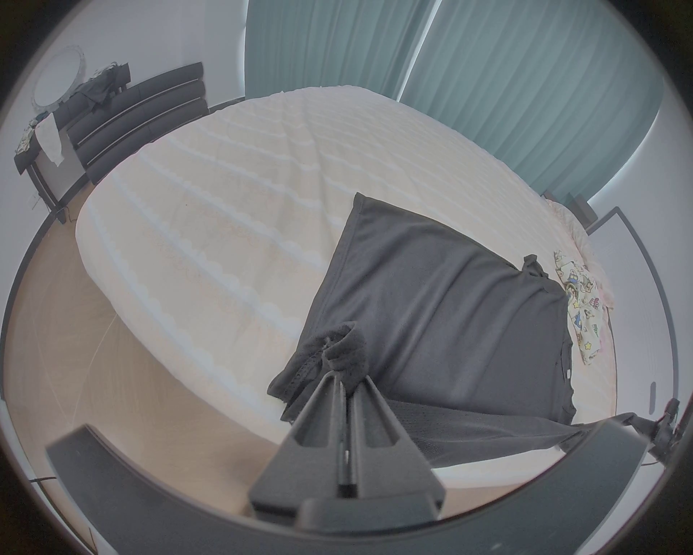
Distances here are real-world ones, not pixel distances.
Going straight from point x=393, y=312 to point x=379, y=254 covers 77 millimeters.
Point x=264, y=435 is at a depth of 133 millimeters.
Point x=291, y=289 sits 197 millimeters from the camera.
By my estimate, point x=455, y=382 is 181 millimeters from the camera.
